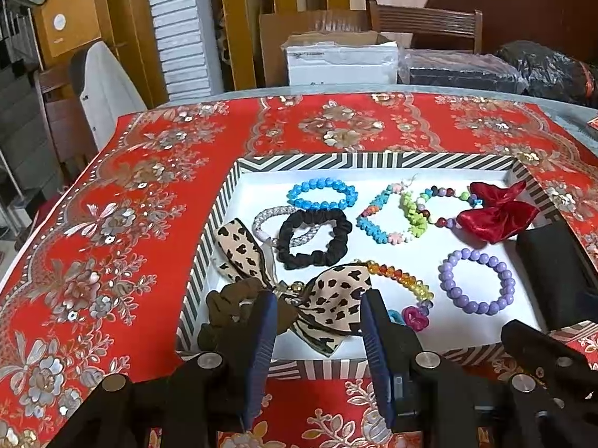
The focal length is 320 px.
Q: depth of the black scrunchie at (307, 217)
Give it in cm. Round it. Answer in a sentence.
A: The black scrunchie at (307, 217) appears at a camera distance of 30 cm.
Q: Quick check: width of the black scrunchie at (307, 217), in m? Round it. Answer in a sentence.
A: For the black scrunchie at (307, 217), the width is 0.06 m.
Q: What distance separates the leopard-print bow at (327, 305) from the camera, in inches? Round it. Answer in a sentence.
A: The estimated depth of the leopard-print bow at (327, 305) from the camera is 9 in.
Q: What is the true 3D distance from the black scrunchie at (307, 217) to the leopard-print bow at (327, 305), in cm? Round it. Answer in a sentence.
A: The 3D distance between the black scrunchie at (307, 217) and the leopard-print bow at (327, 305) comes to 10 cm.
